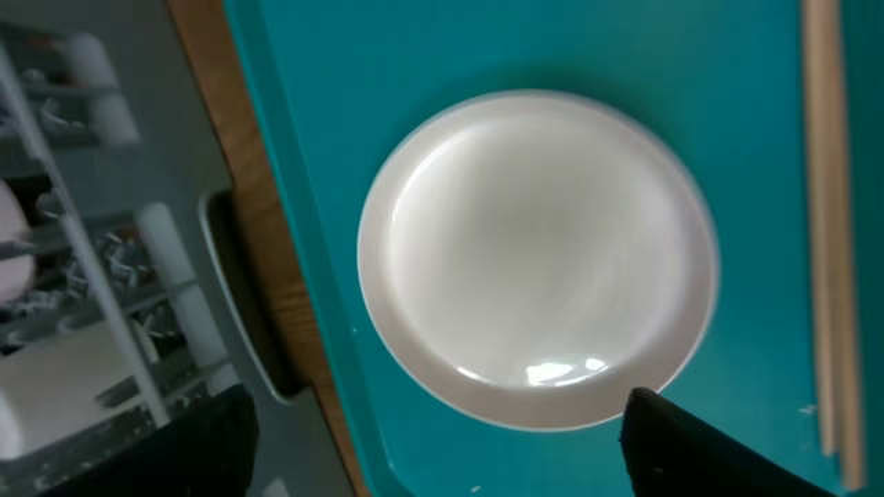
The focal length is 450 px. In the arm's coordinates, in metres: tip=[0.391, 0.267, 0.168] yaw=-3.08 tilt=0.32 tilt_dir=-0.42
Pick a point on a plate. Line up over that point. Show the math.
Plate: at (539, 256)
Spot straight below the gripper: (524, 230)
Gap right in the picture: about 0.009 m
Gap up in the picture: about -0.014 m
Picture right, in the arm's axes = (cos(yaw), sin(yaw)) = (cos(-3.08), sin(-3.08)) = (-0.998, -0.062)
Picture up, in the arm's axes = (-sin(yaw), cos(yaw)) = (0.062, -0.998)
Move = gap right * picture right + gap up * picture up = 0.009 * (-0.998, -0.062) + (-0.014) * (0.062, -0.998) = (-0.010, 0.013) m
Goal = tip + move = (0.391, 0.267) + (-0.010, 0.013) = (0.381, 0.280) m
Distance to move = sqrt((-0.010)^2 + 0.013^2) = 0.016 m
Lined up before moving (within 0.02 m)? 0.016 < 0.02, so yes
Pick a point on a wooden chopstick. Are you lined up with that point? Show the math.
Wooden chopstick: at (836, 352)
Spot straight below the gripper: (524, 230)
Gap right in the picture: about 0.154 m
Gap up in the picture: about -0.049 m
Picture right, in the arm's axes = (cos(yaw), sin(yaw)) = (cos(-3.08), sin(-3.08)) = (-0.998, -0.062)
Picture up, in the arm's axes = (-sin(yaw), cos(yaw)) = (0.062, -0.998)
Move = gap right * picture right + gap up * picture up = 0.154 * (-0.998, -0.062) + (-0.049) * (0.062, -0.998) = (-0.157, 0.039) m
Goal = tip + move = (0.391, 0.267) + (-0.157, 0.039) = (0.234, 0.306) m
Distance to move = sqrt((-0.157)^2 + 0.039^2) = 0.162 m
Lined up (within 0.02 m)? 0.162 >= 0.02, so no
